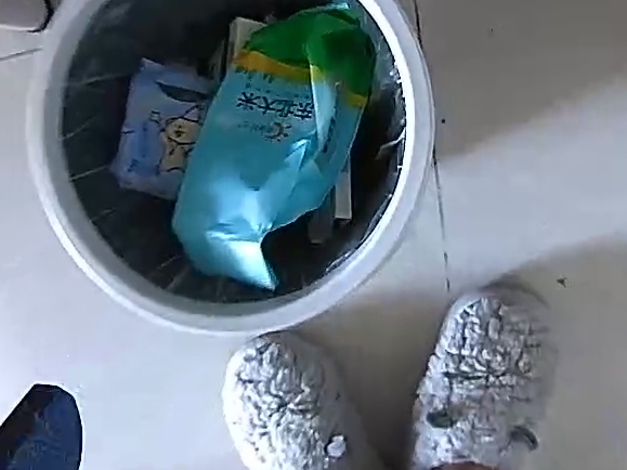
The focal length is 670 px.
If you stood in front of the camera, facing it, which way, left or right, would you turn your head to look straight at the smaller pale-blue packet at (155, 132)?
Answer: right
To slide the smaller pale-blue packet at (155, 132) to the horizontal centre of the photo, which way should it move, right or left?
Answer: right
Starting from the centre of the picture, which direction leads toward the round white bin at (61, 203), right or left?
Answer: left
